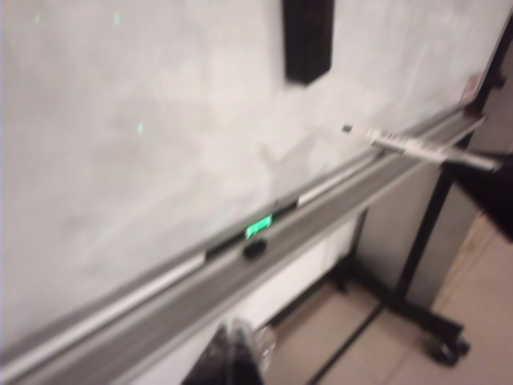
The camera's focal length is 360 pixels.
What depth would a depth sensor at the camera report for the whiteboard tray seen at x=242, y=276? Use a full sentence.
The camera is separated from the whiteboard tray seen at x=242, y=276 by 1.5 ft.
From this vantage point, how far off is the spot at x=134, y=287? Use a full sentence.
Relative to the camera, the spot at x=134, y=287 sits at a depth of 1.3 ft.
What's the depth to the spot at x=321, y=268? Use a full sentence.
In camera coordinates, the spot at x=321, y=268 has a depth of 5.1 ft.
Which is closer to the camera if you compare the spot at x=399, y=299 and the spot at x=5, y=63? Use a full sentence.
For the spot at x=399, y=299 versus the spot at x=5, y=63, closer to the camera is the spot at x=5, y=63.
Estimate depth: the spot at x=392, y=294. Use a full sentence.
The scene depth at the spot at x=392, y=294 is 5.0 ft.
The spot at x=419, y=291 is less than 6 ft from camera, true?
yep
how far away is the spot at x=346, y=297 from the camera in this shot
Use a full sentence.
The spot at x=346, y=297 has a depth from the camera of 5.5 ft.
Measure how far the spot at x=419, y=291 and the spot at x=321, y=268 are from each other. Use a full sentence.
The direct distance between the spot at x=419, y=291 and the spot at x=321, y=268 works out to 1.3 ft.
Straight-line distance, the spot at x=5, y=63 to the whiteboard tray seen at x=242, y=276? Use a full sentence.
The estimated distance from the whiteboard tray seen at x=242, y=276 to the spot at x=5, y=63 is 1.1 ft.
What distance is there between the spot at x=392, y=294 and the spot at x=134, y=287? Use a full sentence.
Taking depth into account, the spot at x=392, y=294 and the spot at x=134, y=287 are 4.5 ft apart.
